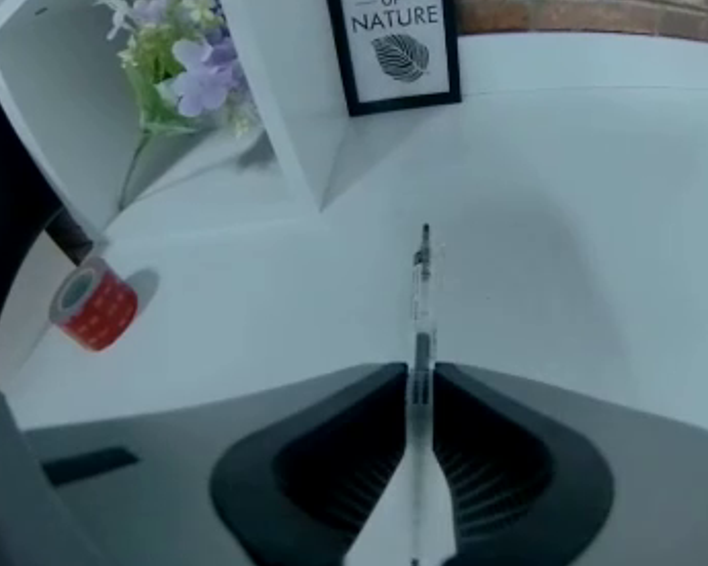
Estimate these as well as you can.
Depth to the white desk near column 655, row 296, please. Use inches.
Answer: That's 5.3 in.
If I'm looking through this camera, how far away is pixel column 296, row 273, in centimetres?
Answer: Close to 22.3 cm.
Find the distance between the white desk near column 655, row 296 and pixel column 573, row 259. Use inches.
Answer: That's roughly 2.3 in.
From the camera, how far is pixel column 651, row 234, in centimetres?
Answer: Close to 15.5 cm.
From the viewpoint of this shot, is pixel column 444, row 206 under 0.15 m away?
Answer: no
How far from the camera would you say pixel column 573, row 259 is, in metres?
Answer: Close to 0.167 m.
